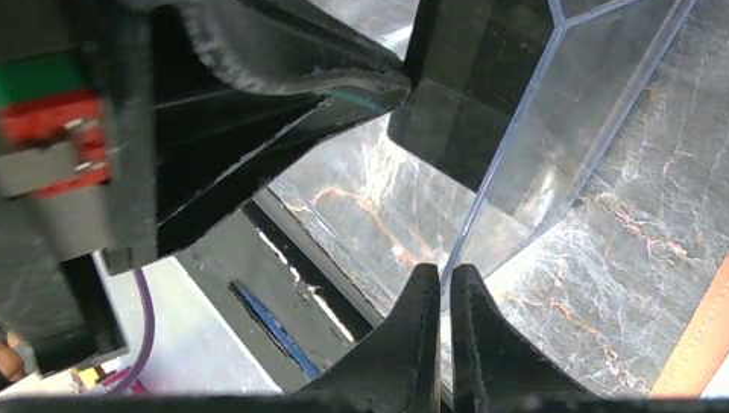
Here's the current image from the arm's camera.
How far is the spot at pixel x=430, y=52 from me, looking through this camera (centimeters)? 17.1 centimeters
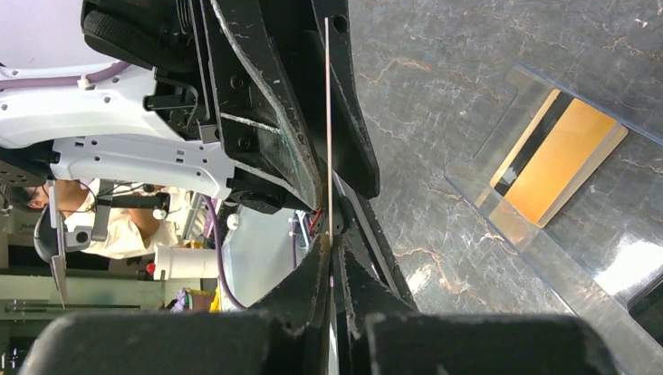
How far is the spot at pixel x=230, y=100 from me, looking through this camera (centimeters)? 18.7 centimeters
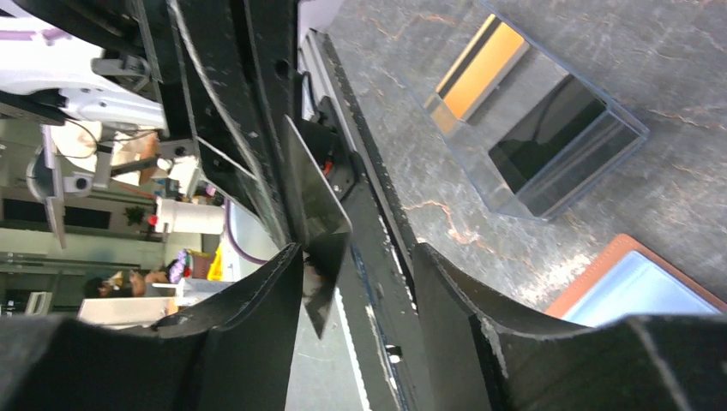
How far is the spot at pixel x=597, y=140 from me, looking through this camera (centimeters)? 25.5 centimeters
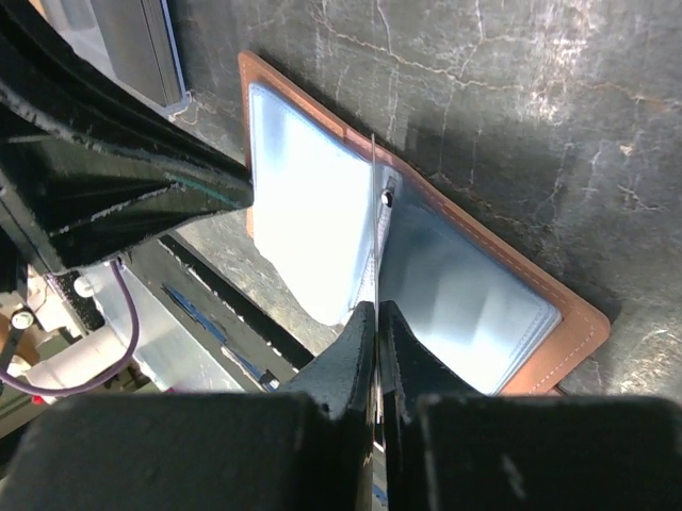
How far is the spot at pixel x=129, y=197 from me, looking through this camera (centimeters)? 18.4 centimeters
